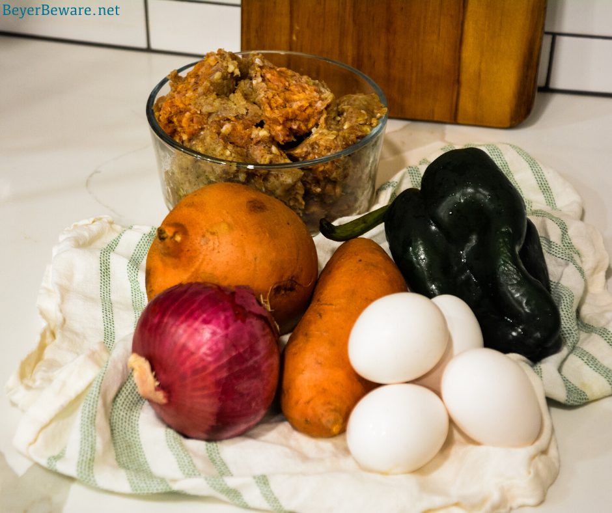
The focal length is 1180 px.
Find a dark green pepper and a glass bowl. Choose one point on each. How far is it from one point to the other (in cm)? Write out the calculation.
Dark green pepper: at (471, 249), depth ≈ 75.9 cm
Glass bowl: at (283, 179), depth ≈ 79.2 cm
Offset across the image ≈ 13.0 cm
Depth offset = 79.2 - 75.9 = 3.3 cm
Total distance = √(offset across the image² + depth offset²) = √(13.0² + 3.3²) = 13.4 cm
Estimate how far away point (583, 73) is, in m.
1.060
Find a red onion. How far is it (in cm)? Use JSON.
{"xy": [206, 359], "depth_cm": 65.1}
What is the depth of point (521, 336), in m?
0.726
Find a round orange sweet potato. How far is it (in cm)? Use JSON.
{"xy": [236, 248], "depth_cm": 70.8}
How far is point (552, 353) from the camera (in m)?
0.737
